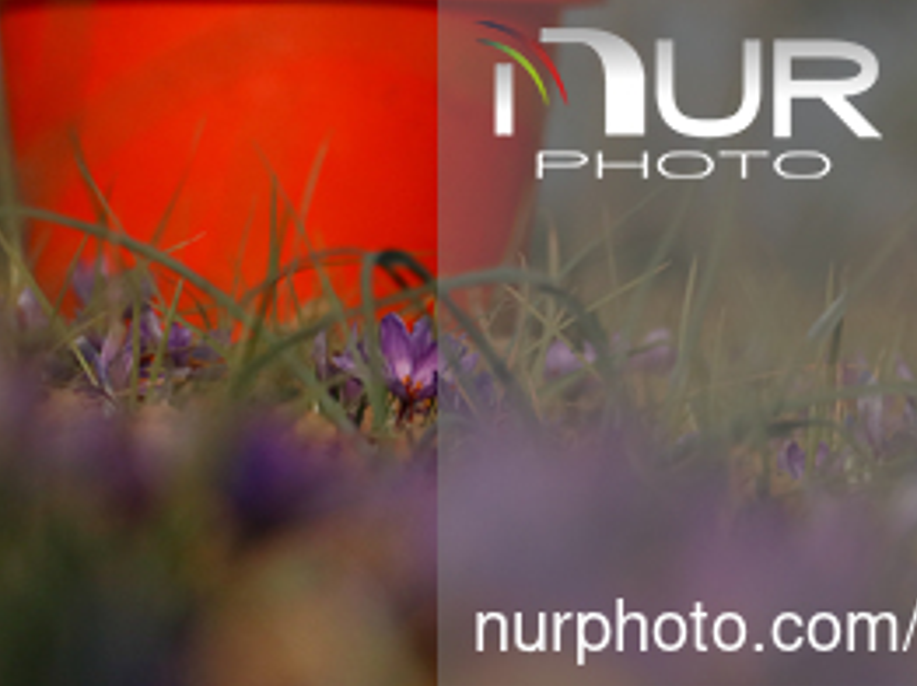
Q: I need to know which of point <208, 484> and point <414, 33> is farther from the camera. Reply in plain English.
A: Point <414, 33>, by depth.
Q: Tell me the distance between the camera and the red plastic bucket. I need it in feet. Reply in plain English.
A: It's roughly 5.0 feet from the lens.
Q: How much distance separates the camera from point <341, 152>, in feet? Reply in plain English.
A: 5.0 feet.
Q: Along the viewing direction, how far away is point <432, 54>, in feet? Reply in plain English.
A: Approximately 5.0 feet.
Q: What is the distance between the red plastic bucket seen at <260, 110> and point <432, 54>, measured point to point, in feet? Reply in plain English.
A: That's roughly 0.4 feet.
